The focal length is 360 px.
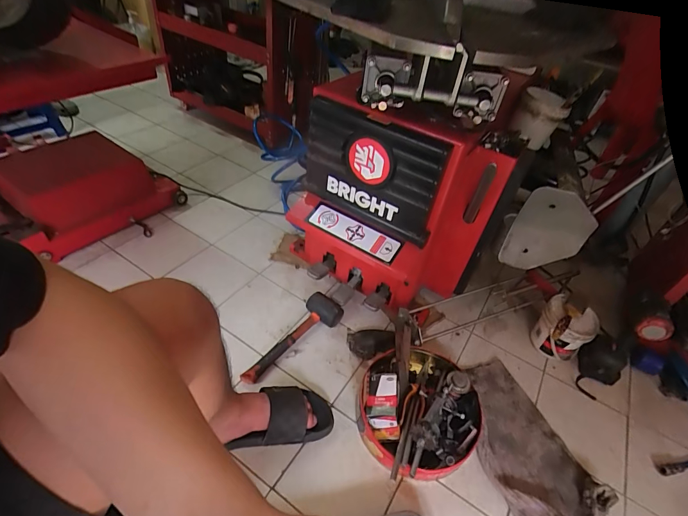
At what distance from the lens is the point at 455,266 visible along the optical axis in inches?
39.36

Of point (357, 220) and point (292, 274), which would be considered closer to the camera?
point (357, 220)

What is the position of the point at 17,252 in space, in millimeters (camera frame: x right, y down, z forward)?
(-233, -4, 260)

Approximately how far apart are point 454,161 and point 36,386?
26.41 inches

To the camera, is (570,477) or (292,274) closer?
(570,477)

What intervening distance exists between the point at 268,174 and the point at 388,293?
67.9 centimetres

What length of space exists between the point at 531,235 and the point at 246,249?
0.793 metres

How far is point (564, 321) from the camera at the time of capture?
0.869 metres

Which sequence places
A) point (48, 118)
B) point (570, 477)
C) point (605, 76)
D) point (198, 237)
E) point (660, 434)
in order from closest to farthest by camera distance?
1. point (570, 477)
2. point (660, 434)
3. point (198, 237)
4. point (48, 118)
5. point (605, 76)

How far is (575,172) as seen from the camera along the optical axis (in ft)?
3.453

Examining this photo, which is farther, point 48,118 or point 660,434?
point 48,118

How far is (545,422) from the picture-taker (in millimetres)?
809

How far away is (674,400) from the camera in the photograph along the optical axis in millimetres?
901

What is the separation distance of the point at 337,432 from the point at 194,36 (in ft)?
4.955

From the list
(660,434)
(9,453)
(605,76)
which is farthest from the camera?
(605,76)

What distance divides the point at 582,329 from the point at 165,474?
3.136ft

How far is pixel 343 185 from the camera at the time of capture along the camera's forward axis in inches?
32.63

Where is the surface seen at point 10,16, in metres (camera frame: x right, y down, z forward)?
(-0.729, -0.528, 0.797)

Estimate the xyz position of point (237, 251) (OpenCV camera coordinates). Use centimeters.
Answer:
(-32.7, -1.9, 111.5)

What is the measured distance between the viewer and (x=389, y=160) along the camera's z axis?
29.59 inches

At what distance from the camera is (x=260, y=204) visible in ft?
4.068

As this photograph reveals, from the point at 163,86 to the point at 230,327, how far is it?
4.457ft

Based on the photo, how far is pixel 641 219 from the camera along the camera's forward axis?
114.3cm
